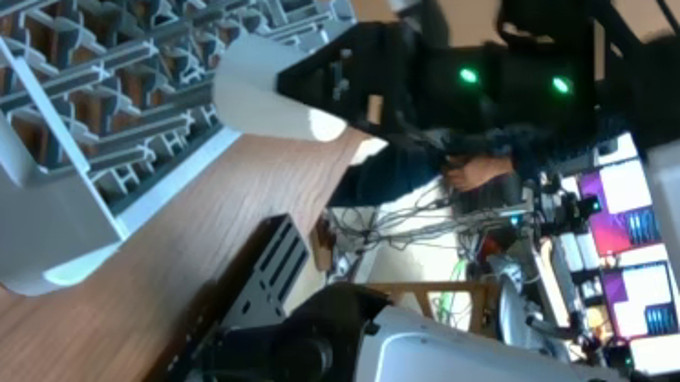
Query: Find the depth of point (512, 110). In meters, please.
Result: From where the picture was taken, point (512, 110) is about 0.35 m away.
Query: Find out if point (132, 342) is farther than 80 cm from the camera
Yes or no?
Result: no
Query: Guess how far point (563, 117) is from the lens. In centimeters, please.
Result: Relative to the camera, point (563, 117) sits at a depth of 33 cm.
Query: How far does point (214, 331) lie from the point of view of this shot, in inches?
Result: Point (214, 331) lies at roughly 21 in from the camera.
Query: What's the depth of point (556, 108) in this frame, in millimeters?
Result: The depth of point (556, 108) is 334 mm.
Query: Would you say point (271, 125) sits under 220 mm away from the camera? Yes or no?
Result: no
